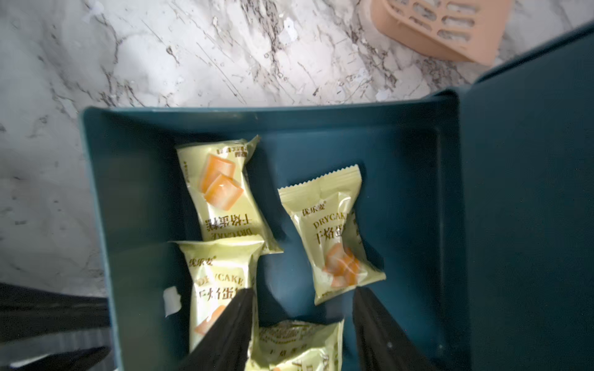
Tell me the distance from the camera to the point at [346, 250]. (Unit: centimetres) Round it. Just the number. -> 14
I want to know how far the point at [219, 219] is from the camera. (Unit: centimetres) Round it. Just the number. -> 12
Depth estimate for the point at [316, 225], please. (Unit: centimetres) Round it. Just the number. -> 14
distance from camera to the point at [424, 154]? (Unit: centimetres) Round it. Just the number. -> 16
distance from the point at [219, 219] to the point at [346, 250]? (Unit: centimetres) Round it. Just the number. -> 9
